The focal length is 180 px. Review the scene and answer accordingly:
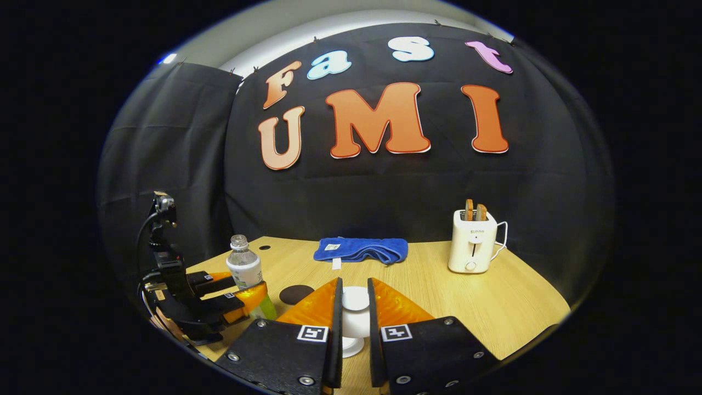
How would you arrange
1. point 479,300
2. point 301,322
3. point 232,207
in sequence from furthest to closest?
point 232,207
point 479,300
point 301,322

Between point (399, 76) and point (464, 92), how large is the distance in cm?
24.2

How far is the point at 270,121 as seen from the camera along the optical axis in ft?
2.251

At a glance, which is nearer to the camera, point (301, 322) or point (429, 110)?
point (301, 322)

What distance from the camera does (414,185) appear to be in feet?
1.726

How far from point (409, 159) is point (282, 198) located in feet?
1.776

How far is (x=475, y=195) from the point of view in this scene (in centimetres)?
45.5

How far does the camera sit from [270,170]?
0.713 metres

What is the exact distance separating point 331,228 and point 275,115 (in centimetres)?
64.7

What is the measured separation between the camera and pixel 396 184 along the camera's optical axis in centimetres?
54.6

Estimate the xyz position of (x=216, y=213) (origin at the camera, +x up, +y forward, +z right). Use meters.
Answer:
(-0.069, 0.766, -0.772)

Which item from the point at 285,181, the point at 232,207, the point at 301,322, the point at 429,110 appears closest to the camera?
the point at 301,322

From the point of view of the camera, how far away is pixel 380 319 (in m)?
0.081

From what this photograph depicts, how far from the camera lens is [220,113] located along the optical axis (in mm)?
727

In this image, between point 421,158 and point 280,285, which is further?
point 421,158

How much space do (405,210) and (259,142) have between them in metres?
0.747

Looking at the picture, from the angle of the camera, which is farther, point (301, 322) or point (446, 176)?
point (446, 176)

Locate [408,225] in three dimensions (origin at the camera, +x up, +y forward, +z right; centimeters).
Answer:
(-9.0, 56.9, 19.0)

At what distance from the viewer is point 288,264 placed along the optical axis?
51.5 centimetres

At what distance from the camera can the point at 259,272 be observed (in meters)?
0.218

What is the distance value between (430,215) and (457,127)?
340mm

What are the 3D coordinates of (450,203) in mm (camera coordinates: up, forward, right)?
(-5, 497, 314)

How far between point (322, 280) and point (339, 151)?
18.61 inches
